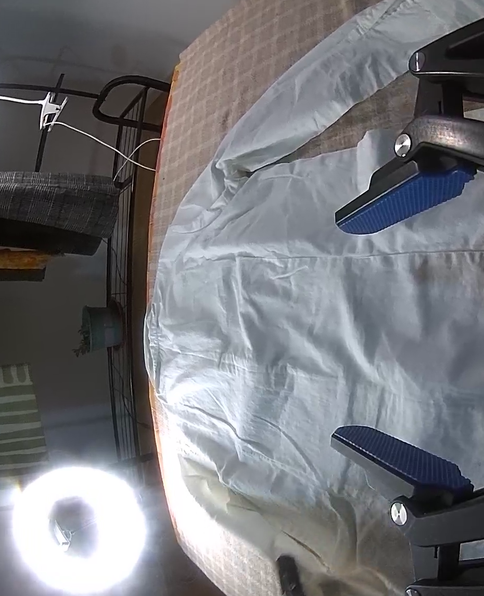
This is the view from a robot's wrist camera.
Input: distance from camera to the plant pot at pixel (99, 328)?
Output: 90.1 cm.
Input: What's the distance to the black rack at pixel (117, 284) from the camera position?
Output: 99.1 cm.
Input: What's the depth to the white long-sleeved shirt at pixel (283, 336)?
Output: 32.3 cm.
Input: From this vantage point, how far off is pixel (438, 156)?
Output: 6.5 cm.
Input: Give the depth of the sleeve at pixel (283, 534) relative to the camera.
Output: 32.1 cm.
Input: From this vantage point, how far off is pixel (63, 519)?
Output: 44.5 cm.
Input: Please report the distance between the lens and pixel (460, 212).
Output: 18.6 cm.
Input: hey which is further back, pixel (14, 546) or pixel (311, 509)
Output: Pixel (14, 546).
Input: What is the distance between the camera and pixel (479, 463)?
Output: 16.8 cm.
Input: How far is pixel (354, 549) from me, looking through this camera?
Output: 23.7 cm.
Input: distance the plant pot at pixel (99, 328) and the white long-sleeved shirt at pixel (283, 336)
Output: 75.1 cm.
